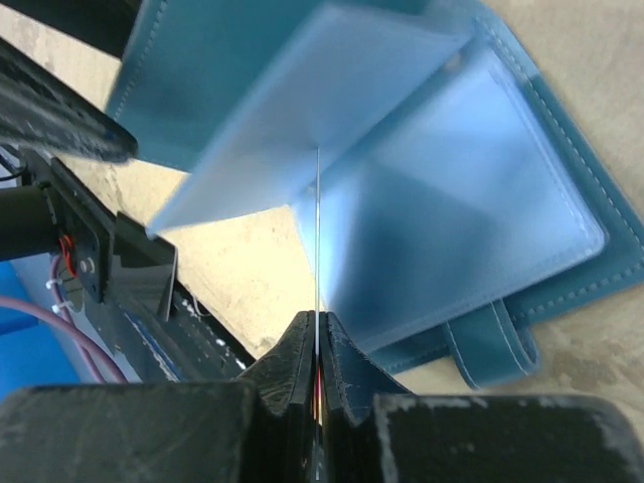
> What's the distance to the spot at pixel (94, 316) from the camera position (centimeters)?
40.3 cm
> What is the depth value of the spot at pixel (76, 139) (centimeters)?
10.0 cm
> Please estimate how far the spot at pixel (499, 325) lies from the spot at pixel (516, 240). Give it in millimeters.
25 mm
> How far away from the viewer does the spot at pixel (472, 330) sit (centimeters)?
12.5 cm
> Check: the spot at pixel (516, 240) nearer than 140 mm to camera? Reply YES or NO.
YES
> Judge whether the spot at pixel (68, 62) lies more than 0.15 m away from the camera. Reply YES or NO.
YES
